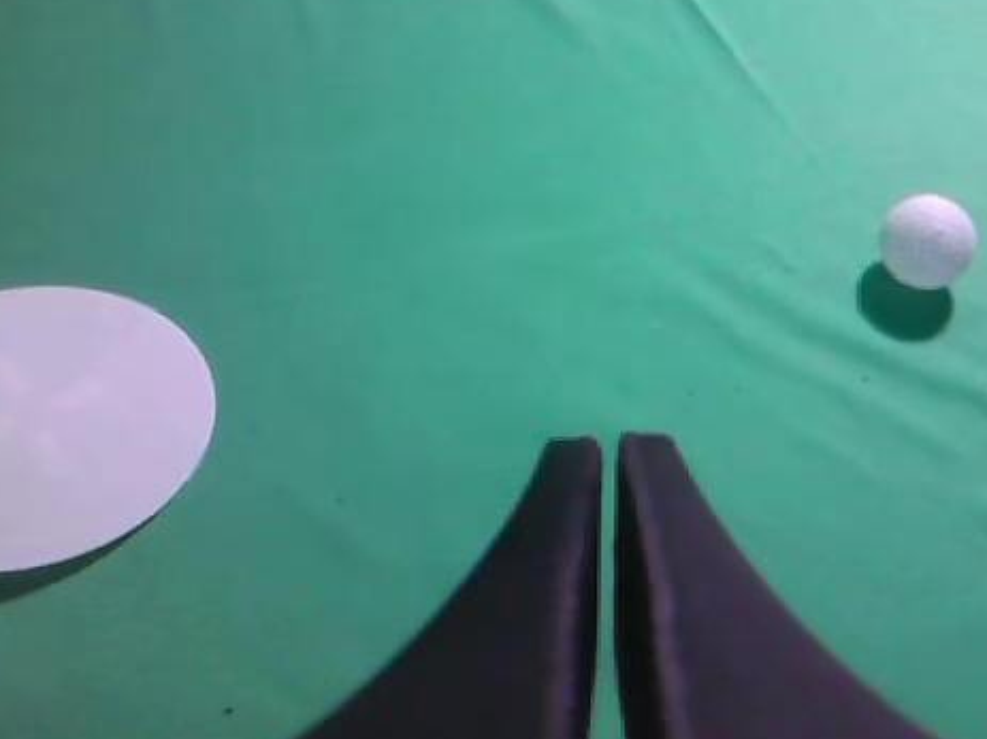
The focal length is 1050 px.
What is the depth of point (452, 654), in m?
0.076
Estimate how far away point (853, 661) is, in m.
0.332
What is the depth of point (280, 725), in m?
0.302
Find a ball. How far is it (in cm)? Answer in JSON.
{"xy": [930, 239], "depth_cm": 43.3}
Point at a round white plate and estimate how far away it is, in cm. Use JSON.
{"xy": [65, 399], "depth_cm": 36.5}
